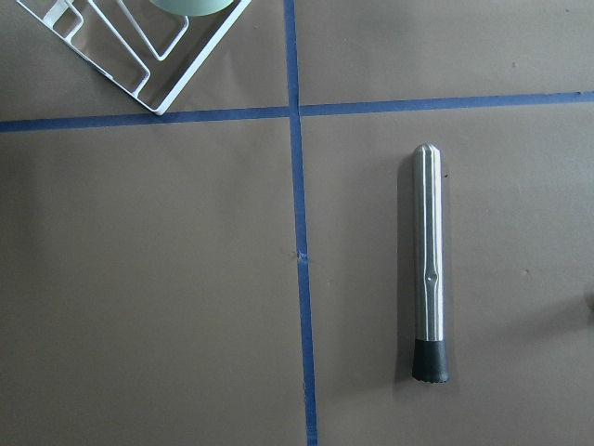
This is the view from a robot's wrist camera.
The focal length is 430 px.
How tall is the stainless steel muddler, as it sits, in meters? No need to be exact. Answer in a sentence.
As it sits, the stainless steel muddler is 0.02 metres tall.

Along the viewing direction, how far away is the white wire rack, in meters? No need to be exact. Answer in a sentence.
The camera is separated from the white wire rack by 0.39 metres.

